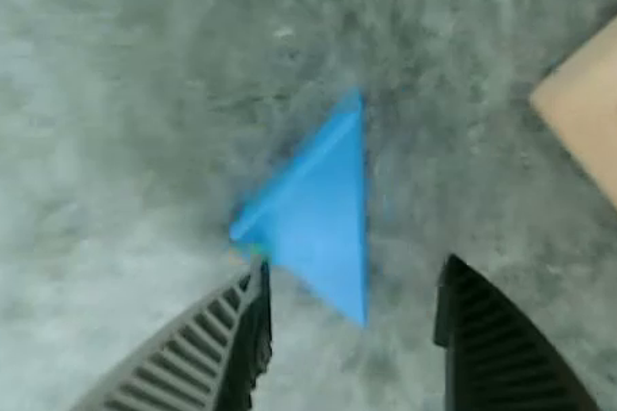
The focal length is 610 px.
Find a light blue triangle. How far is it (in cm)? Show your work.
Pixel: (309, 207)
Edge pixels: (241, 207), (366, 207)
Size in pixels = 366 - 241 = 125 px
Actual size ~ 2.3 cm
Depth = focal length * actual size / size in pixels = 610 * 2.3 / 125 = 11.2 cm
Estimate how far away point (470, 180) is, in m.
0.115
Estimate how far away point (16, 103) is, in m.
0.103
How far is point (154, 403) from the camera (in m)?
0.087
